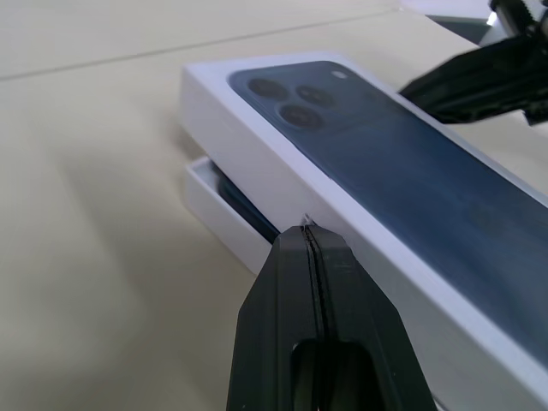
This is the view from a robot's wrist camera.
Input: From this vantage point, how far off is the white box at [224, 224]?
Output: ~11.8 cm
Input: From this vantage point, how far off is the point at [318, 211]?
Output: ~9.6 cm
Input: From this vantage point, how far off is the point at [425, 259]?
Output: ~8.8 cm
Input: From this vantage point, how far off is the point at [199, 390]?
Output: ~8.8 cm
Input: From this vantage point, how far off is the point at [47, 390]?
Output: ~8.0 cm
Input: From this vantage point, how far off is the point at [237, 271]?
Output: ~11.6 cm
